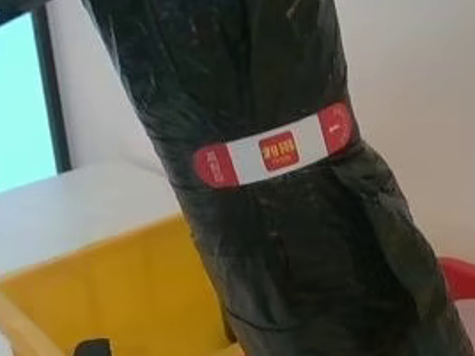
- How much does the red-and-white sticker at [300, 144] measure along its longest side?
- 38 millimetres
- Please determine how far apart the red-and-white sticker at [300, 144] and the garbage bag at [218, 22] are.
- 33 millimetres
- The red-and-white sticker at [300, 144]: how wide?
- 10 millimetres
